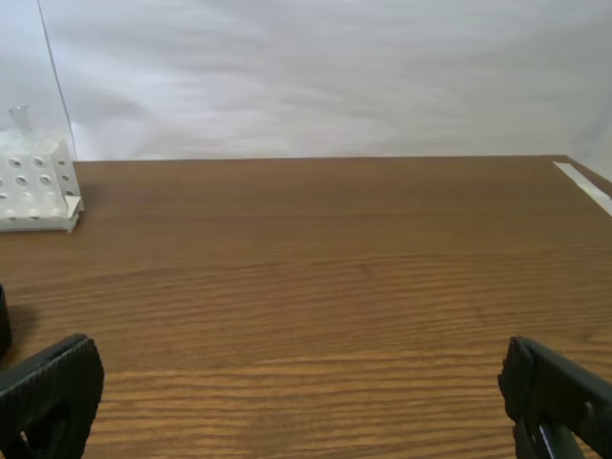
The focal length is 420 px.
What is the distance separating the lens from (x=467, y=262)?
433mm

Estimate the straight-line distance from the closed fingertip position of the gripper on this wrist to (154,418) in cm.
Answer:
21.4

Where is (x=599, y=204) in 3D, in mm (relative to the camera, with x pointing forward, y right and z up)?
(558, 392, 33)

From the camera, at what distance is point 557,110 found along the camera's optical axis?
2.149 feet

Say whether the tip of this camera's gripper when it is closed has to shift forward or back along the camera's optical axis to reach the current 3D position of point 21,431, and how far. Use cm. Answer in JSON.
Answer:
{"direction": "back", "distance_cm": 2.8}

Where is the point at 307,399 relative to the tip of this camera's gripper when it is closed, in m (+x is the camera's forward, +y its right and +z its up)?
(0.186, 0.002, -0.086)

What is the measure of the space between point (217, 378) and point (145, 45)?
1.406 ft

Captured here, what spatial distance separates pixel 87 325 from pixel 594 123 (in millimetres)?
772

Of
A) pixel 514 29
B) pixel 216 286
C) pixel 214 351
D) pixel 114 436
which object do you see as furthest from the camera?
pixel 514 29

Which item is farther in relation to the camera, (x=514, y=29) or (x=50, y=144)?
(x=514, y=29)

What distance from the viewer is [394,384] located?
0.984 ft

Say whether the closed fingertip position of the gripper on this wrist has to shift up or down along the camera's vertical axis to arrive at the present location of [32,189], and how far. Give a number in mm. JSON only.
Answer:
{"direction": "up", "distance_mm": 71}

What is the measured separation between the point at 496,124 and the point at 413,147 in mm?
133

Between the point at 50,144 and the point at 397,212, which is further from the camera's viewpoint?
the point at 397,212

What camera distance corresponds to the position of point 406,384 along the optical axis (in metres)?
0.300

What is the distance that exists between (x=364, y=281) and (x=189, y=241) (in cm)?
18.6

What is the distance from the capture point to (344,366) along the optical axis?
1.022ft

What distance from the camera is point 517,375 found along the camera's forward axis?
0.300ft

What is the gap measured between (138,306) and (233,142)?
12.76 inches

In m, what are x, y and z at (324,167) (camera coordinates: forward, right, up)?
(0.612, 0.027, 0.090)

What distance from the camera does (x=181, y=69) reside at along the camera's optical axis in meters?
0.543

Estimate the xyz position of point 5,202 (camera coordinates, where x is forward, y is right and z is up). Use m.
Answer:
(0.408, -0.299, 0.027)

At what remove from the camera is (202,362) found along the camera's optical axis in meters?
0.306

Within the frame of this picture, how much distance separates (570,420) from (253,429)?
228 mm

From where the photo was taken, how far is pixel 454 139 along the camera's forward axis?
0.659 metres

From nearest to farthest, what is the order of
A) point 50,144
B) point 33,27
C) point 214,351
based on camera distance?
point 214,351
point 50,144
point 33,27

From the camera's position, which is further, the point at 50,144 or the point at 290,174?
the point at 290,174
